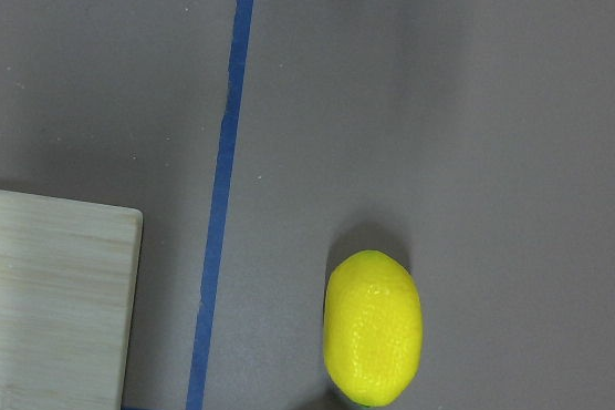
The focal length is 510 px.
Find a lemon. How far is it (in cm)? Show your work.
Location: (374, 326)
Endpoints: (323, 328), (423, 328)
Span in the image = 423 - 323 = 100 px
Actual span ~ 5.4 cm
Distance from the camera = focal length * actual span / span in the image = 510 * 5.4 / 100 = 27.5 cm
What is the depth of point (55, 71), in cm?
31.1
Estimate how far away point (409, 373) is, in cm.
27.4
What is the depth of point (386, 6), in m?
0.31
